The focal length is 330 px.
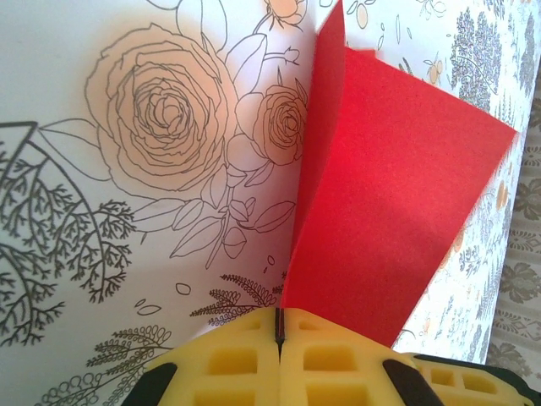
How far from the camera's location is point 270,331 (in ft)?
0.25

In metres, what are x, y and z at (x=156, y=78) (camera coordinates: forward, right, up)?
(0.077, -0.027, 0.029)

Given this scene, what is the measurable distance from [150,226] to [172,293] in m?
0.02

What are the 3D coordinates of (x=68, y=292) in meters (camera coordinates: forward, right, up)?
(0.070, -0.044, -0.019)

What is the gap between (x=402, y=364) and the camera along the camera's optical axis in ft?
0.20

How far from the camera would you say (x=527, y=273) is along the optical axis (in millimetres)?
535

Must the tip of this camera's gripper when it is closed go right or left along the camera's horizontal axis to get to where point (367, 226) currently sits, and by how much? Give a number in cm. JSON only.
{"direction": "right", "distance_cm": 3.1}

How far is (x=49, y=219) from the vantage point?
0.214ft

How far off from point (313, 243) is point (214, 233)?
0.04m

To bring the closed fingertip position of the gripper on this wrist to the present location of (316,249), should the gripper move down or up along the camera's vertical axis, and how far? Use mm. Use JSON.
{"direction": "up", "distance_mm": 18}

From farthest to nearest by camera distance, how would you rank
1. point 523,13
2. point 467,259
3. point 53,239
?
point 523,13 > point 467,259 > point 53,239

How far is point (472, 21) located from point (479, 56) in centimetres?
3.6

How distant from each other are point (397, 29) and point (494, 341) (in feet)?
2.00

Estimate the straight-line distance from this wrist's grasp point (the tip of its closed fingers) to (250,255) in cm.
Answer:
2.4

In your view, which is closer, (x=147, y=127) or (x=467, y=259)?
(x=147, y=127)

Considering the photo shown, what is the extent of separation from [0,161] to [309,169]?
0.08 metres

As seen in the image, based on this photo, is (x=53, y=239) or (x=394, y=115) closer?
(x=53, y=239)

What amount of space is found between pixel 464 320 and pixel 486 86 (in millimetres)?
252

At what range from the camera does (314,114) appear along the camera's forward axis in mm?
112

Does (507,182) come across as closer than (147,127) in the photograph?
No

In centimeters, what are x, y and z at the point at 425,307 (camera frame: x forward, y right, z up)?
(25.7, 12.0, -8.2)

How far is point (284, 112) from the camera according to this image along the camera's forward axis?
0.361 feet

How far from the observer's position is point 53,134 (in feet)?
0.21

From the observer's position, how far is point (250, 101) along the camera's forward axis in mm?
99

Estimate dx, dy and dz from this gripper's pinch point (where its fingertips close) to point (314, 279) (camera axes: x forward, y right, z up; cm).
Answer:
(2.4, 1.3, 0.7)

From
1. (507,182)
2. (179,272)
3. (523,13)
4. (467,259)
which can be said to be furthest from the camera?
(507,182)

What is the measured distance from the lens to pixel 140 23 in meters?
0.07
